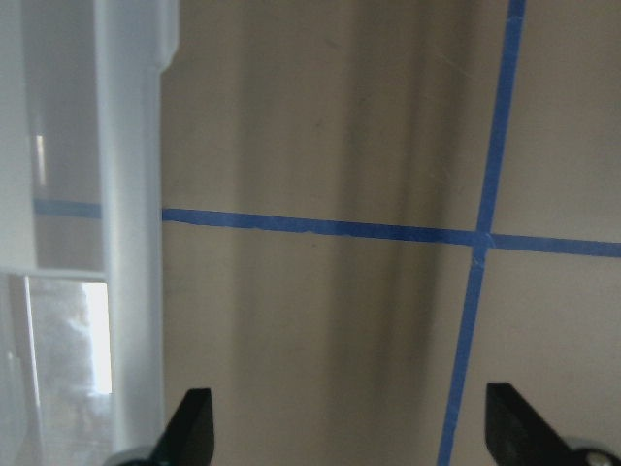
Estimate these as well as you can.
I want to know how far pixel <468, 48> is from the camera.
27.1 cm.
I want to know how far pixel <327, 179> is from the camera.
29.1 cm.
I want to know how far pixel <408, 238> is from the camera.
30.0 cm.
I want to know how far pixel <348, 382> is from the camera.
32.5 cm.
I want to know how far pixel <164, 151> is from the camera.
28.9 cm.
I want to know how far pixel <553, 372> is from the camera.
31.9 cm.
